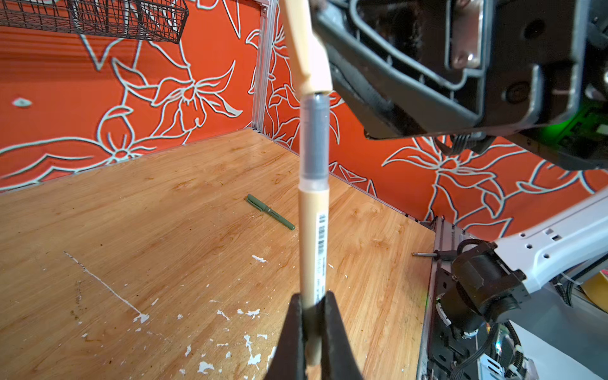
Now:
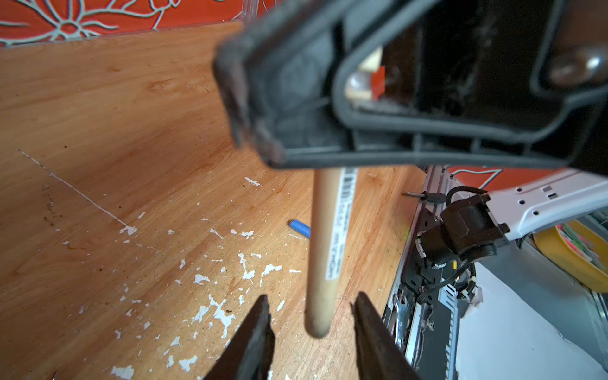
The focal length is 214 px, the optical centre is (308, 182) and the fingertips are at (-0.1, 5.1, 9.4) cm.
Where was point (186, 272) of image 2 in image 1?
[191, 360]
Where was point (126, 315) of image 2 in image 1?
out of view
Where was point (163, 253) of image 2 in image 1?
[171, 340]
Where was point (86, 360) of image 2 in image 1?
out of view
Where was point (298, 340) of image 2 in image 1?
out of view
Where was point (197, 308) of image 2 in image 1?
out of view
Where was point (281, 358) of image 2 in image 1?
out of view
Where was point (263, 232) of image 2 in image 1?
[270, 310]
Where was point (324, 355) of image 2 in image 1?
out of view
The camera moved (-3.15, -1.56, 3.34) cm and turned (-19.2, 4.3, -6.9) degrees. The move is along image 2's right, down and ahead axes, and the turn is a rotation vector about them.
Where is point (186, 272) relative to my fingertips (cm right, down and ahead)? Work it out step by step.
Same point in image 1: (191, 360)
Lens distortion: small, but non-square pixels can throw off triangulation
Depth by eye ≈ 27.0 cm
Right of the camera ≈ -15.6 cm
Down from the camera ≈ 10.6 cm
Offset = (right, down, depth) − fingertips = (-15.6, 10.6, 27.0) − (-0.1, 5.1, 9.4) = (-15.5, 5.5, 17.6) cm
Is that point where the fingertips would close? no
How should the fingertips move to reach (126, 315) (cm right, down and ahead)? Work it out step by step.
Same point in image 1: out of view, so can't triangulate
Depth by eye ≈ 23.0 cm
Right of the camera ≈ -19.7 cm
Down from the camera ≈ 13.4 cm
Offset = (right, down, depth) − fingertips = (-19.7, 13.4, 23.0) − (-0.1, 5.1, 9.4) = (-19.6, 8.3, 13.6) cm
Is that point where the fingertips would close? no
